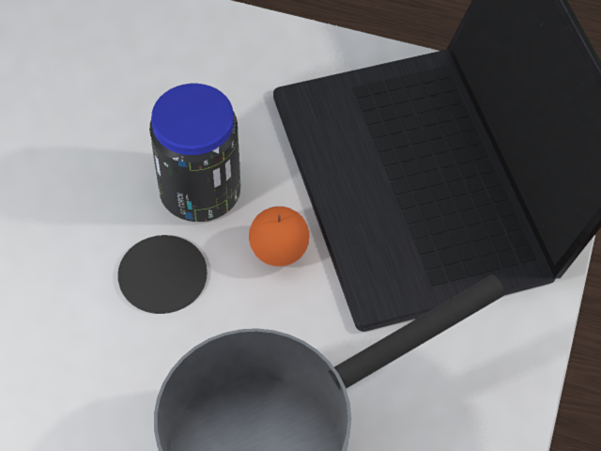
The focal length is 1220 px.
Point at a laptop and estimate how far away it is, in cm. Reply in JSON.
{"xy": [454, 161], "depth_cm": 129.7}
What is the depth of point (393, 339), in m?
1.076
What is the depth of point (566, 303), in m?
1.218
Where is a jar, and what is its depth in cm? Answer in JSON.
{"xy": [195, 151], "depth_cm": 116.1}
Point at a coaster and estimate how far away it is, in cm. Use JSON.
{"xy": [162, 274], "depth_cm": 122.7}
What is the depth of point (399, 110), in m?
1.331
